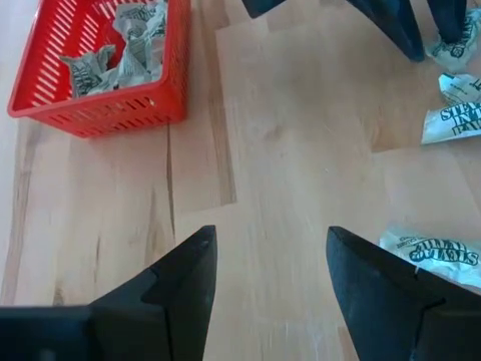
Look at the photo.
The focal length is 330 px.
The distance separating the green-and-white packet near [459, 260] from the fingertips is 10.7 centimetres.
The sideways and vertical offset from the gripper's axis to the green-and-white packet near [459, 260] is 9.5 centimetres to the right and 3.3 centimetres down.
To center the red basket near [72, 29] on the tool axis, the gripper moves 15.2 centimetres to the left and 8.5 centimetres up.
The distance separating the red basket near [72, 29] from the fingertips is 26.3 centimetres.
